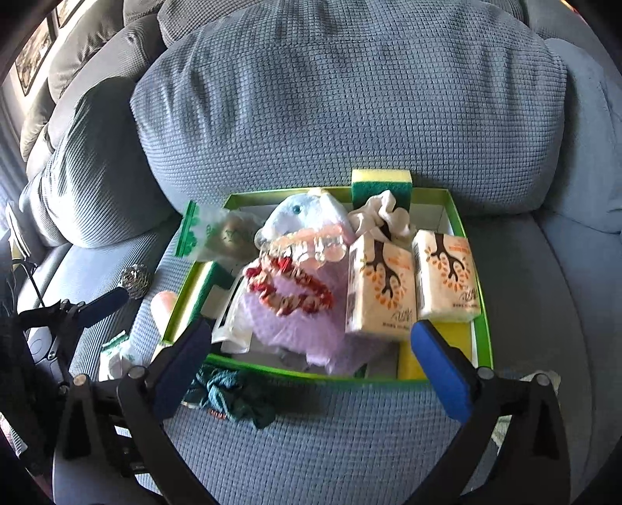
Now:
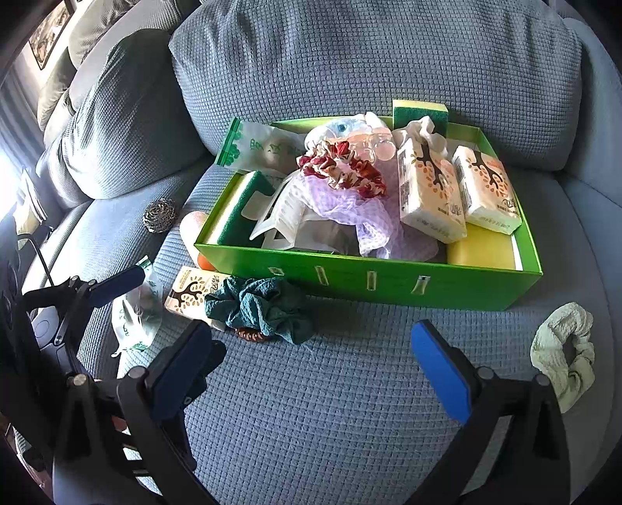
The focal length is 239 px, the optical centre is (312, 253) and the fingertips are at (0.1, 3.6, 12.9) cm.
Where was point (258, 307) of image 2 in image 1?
[223, 401]
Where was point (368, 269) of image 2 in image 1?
[314, 380]
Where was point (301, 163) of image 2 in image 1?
[248, 275]
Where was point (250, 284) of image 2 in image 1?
[216, 377]
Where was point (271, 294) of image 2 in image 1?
[234, 388]
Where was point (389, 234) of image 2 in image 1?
[333, 350]
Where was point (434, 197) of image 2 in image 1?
[380, 311]
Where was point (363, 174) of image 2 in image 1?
[308, 287]
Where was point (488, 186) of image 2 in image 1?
[445, 282]
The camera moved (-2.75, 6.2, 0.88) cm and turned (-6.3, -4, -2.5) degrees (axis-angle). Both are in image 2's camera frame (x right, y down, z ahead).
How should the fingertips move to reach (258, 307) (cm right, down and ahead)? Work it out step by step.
In image 1: (223, 401)
Lens distortion: too large to triangulate
Depth ≈ 16.8 cm
Right of the camera ≈ -3.9 cm
Down from the camera ≈ 4.0 cm
Offset = (right, down, depth) - fingertips = (-3.9, 4.0, 16.8) - (0.1, 3.6, 12.9) = (-4.0, 0.4, 3.9) cm
Would closing now pinch that exact spot? no
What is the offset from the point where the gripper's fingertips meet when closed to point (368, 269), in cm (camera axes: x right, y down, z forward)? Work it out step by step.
In image 1: (314, 380)
Lens distortion: too large to triangulate
Depth ≈ 15.2 cm
Right of the camera = (x - centre x) * depth / focal length = (368 - 312) * 15.2 / 239 = 3.6 cm
Down from the camera = (y - centre y) * depth / focal length = (269 - 253) * 15.2 / 239 = 1.0 cm
Offset = (right, down, depth) - fingertips = (3.6, 1.0, 15.2) - (0.1, 3.6, 12.9) = (3.5, -2.6, 2.3) cm
Would closing now pinch that exact spot? no
